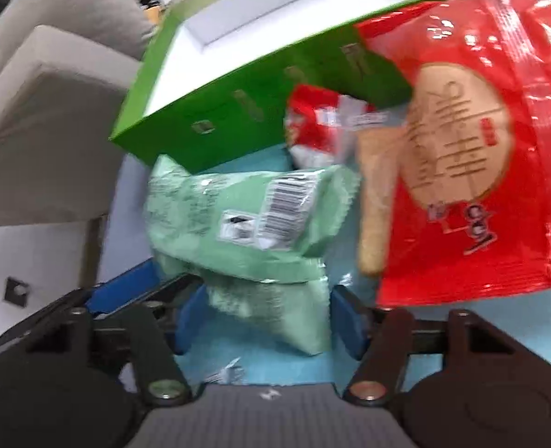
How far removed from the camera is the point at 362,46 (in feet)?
0.528

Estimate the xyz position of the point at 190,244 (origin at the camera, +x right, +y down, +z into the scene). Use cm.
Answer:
(-4.1, 1.0, 16.4)

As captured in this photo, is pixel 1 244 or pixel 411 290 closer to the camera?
pixel 411 290

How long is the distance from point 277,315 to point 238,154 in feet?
0.448

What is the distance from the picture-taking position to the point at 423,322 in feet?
0.286

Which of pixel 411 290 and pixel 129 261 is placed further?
pixel 129 261

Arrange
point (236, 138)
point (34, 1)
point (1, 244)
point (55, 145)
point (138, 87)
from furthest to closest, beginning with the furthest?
point (1, 244) → point (55, 145) → point (34, 1) → point (138, 87) → point (236, 138)

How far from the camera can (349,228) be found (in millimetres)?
182

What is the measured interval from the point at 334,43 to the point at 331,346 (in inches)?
6.08

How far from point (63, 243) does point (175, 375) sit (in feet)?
4.237

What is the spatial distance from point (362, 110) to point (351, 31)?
0.049 meters

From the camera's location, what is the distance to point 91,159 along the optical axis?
53.3 cm

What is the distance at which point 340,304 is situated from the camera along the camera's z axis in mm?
119

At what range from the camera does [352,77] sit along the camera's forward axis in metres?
0.179

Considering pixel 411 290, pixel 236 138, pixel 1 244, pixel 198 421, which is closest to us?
pixel 198 421

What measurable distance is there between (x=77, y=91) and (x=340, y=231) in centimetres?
36.6

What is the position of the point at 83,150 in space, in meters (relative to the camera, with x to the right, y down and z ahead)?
(-0.314, -0.118, 0.489)

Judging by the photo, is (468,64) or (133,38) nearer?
(468,64)

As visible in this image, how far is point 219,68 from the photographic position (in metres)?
0.327

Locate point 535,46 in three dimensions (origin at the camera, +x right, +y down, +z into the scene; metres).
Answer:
(0.081, -0.053, 0.073)

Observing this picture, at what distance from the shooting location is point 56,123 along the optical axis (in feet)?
1.269

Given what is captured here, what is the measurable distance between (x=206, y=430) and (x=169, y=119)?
0.205 metres

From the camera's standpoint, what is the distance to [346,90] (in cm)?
18.7
